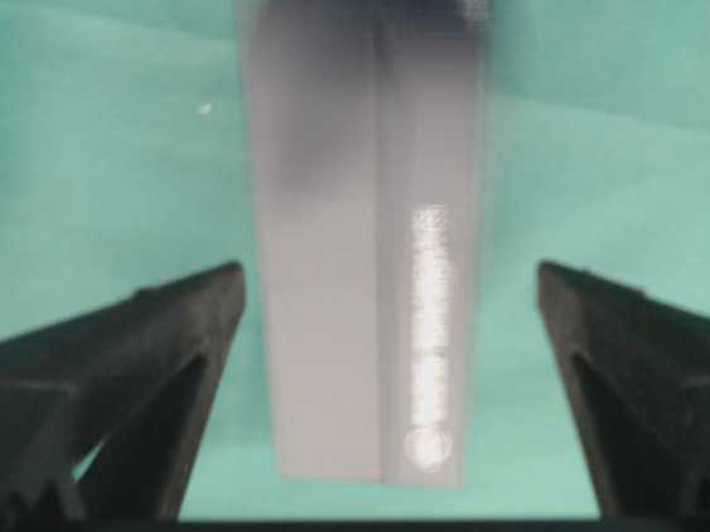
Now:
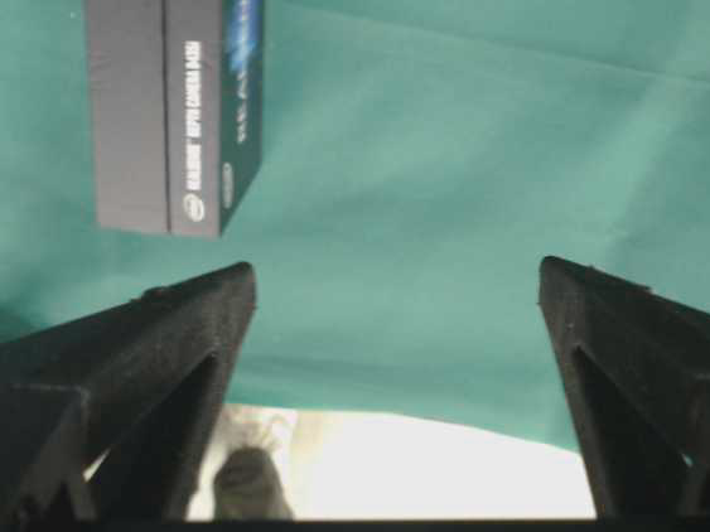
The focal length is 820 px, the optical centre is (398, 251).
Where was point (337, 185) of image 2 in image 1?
hidden
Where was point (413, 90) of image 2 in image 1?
[689, 216]
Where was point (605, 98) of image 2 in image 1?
out of view
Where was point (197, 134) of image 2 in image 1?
[437, 341]
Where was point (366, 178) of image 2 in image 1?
hidden
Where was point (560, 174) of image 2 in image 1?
out of view
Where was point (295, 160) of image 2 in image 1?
[506, 306]
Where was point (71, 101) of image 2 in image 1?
[195, 224]
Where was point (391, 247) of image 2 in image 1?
hidden
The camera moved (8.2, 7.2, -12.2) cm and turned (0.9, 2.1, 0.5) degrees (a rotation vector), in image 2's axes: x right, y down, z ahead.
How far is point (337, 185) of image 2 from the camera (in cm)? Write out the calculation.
Match in image 1: hidden, so can't triangulate
Depth by eye: about 42.8 cm
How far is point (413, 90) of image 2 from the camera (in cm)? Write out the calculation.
Match in image 1: (689, 216)
Lens distortion: small
With the camera's turn undone = (689, 216) rotated by (-0.9, -2.1, -0.5) degrees = (655, 227)
Shift in x = 655 - 413 = 242 px
Pixels from centre = 655 - 398 = 257 px
Depth = (focal length * move right - pixels from centre * move ahead) / shift = (820 * 8.2 - 257 * (-12.2)) / 242 = (6724 - (-3135.4)) / 242 = 9859.4 / 242 = 40.7 cm
